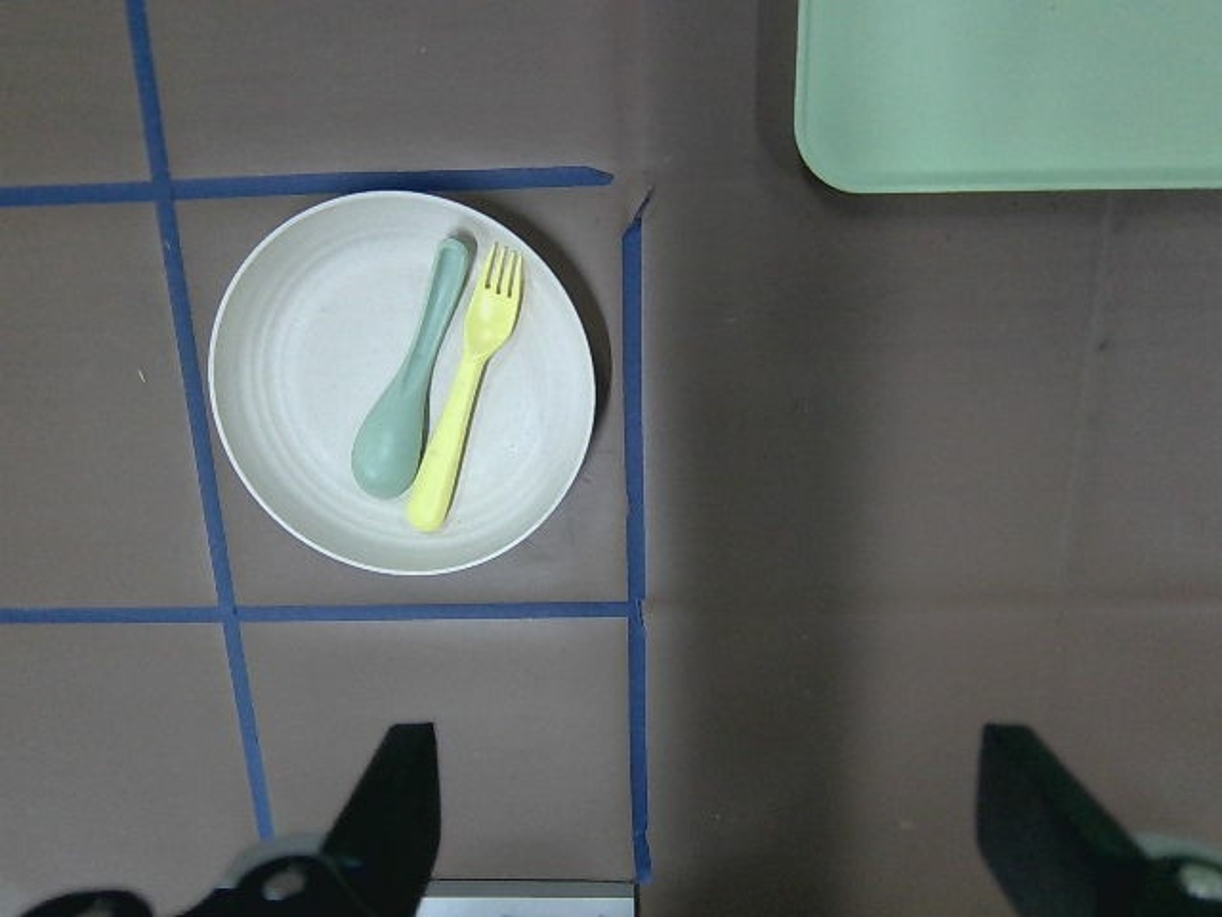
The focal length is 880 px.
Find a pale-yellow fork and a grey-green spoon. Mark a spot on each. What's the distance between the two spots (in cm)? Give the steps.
Pale-yellow fork: at (463, 411), depth: about 47.6 cm
Grey-green spoon: at (409, 400), depth: about 47.9 cm
Offset across the image: about 3.0 cm
Depth offset = 47.9 - 47.6 = 0.3 cm
Straight-line distance = sqrt(offset across the image^2 + depth offset^2) = sqrt(3.0^2 + 0.3^2) = 3.0 cm
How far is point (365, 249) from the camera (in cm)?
46.2
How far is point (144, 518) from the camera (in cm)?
51.2
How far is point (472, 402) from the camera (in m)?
0.477
